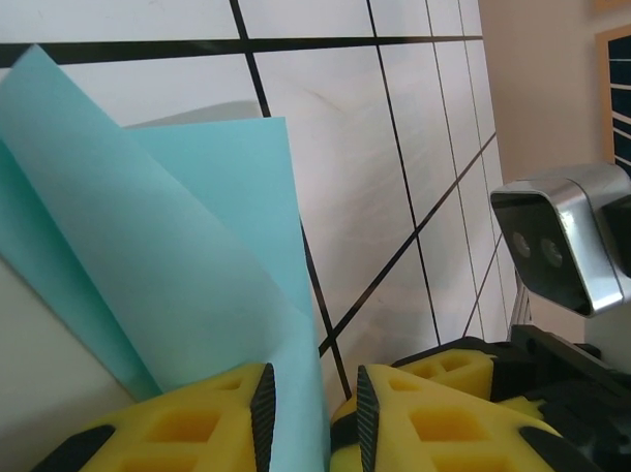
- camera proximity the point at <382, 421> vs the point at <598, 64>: the point at <382, 421>
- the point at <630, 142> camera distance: 46 centimeters
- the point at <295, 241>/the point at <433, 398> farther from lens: the point at <295, 241>
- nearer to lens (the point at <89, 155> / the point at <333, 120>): the point at <89, 155>
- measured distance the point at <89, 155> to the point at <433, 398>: 8 centimeters
